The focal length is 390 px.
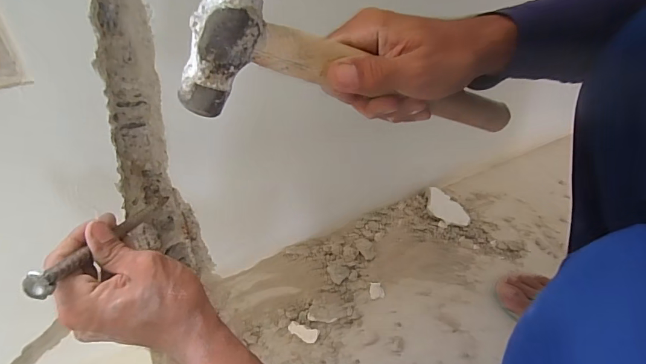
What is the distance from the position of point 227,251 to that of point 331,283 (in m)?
0.17

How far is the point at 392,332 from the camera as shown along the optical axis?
0.56 metres

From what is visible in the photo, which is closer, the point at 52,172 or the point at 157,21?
the point at 157,21

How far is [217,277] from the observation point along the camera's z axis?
610mm

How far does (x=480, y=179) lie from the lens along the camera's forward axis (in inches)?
31.67

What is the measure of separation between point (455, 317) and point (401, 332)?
0.09 metres

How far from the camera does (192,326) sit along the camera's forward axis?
0.982 ft

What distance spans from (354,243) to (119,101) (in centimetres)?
40.4

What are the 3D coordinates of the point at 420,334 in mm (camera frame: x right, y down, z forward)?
(138, 216, 555)

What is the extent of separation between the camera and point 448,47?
0.918 ft

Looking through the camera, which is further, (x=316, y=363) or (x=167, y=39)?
(x=316, y=363)

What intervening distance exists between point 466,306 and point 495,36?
0.43m

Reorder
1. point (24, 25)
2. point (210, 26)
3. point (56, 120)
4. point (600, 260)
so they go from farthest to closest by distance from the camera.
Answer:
point (56, 120), point (24, 25), point (210, 26), point (600, 260)

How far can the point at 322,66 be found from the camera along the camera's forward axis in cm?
26.7

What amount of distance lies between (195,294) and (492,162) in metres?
0.70

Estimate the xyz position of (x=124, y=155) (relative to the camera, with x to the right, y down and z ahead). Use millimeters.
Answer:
(-224, -30, 441)

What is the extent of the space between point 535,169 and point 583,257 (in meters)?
0.73

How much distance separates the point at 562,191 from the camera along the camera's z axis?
780mm

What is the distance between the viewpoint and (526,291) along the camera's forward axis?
22.83 inches

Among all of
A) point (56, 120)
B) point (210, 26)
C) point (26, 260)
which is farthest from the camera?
point (26, 260)

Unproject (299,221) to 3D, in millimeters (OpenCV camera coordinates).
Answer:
(-38, 64, 645)

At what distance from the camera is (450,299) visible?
1.967ft

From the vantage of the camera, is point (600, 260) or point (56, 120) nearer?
point (600, 260)
